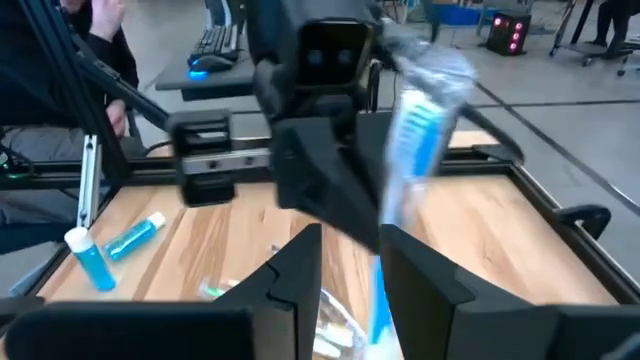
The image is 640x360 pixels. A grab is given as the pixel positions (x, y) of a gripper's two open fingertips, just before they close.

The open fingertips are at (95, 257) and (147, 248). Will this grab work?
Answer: No

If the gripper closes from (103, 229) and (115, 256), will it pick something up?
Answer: No

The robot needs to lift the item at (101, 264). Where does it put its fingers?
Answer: [[67, 262], [107, 242]]

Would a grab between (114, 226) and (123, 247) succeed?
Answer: No

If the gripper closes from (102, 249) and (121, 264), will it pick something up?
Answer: No

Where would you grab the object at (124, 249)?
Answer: [[122, 230], [151, 249]]

